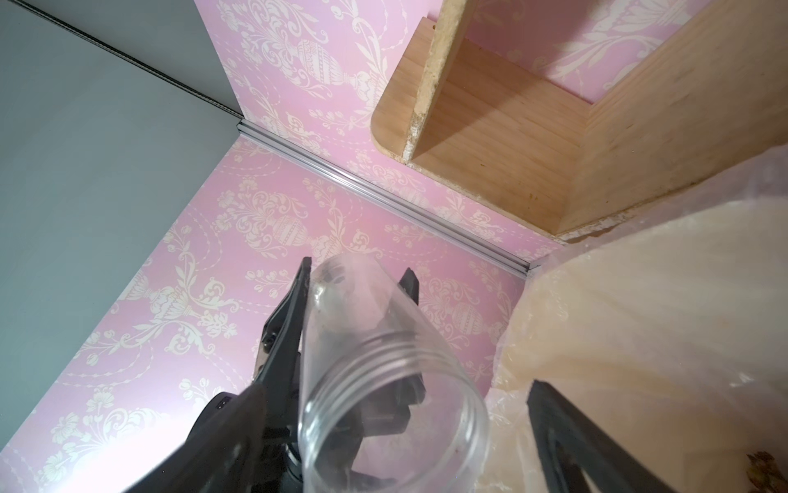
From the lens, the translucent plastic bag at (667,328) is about 21.9 cm away.
